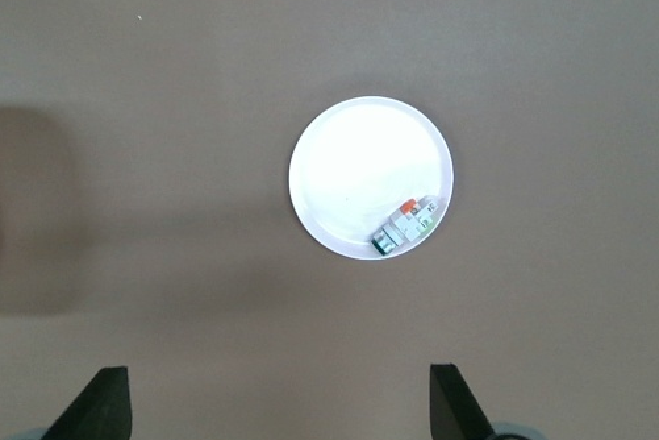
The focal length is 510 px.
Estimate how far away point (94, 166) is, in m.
0.599
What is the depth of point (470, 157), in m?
0.584
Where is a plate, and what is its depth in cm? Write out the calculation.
Location: (370, 156)
Endpoints: (290, 177), (453, 177)
Apparent span = 453 - 290 = 163 px
True span ~ 18.5 cm
Depth = focal length * true span / apparent span = 510 * 18.5 / 163 = 57.9 cm
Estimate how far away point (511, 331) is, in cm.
60.9
